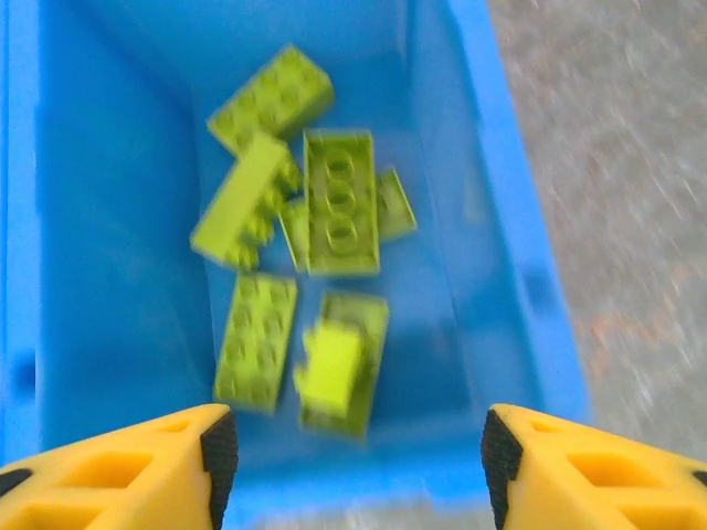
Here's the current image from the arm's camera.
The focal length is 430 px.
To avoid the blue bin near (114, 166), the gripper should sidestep right.
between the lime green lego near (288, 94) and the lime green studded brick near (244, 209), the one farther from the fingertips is the lime green lego.
